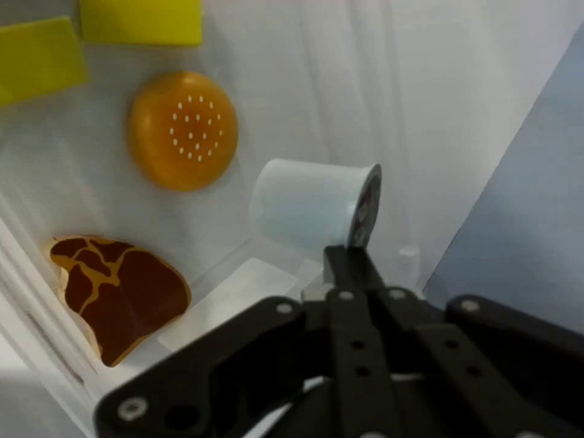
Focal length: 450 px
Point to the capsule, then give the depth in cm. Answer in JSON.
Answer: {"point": [302, 204], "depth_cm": 18.0}
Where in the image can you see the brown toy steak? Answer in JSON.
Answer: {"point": [120, 292]}
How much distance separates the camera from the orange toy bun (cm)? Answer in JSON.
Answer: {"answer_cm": 24.9}
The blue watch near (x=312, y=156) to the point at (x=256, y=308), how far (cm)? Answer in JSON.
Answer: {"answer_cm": null}
